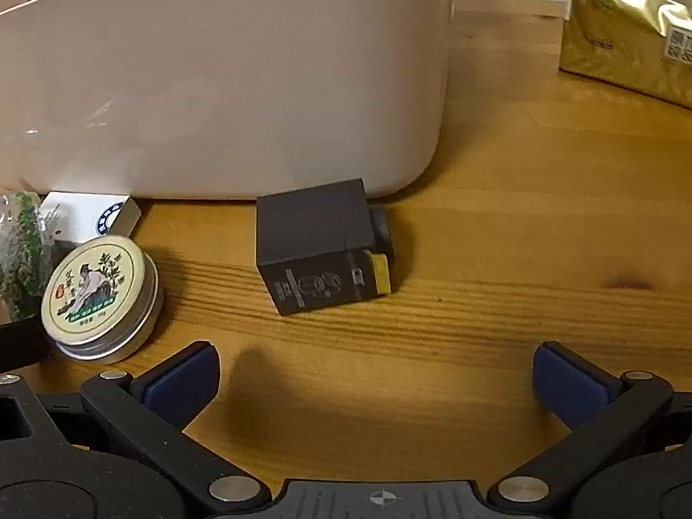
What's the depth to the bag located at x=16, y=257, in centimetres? The camera is 16.4 centimetres from the bag located at x=16, y=257.
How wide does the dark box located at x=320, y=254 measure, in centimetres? Somewhere near 4.6 centimetres.
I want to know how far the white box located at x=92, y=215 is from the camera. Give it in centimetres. That's 20.3 centimetres.
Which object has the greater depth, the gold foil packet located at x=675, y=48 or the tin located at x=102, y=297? That would be the gold foil packet.
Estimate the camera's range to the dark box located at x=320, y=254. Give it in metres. Approximately 0.155 metres.
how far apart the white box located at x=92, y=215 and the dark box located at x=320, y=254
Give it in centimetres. 12.9 centimetres
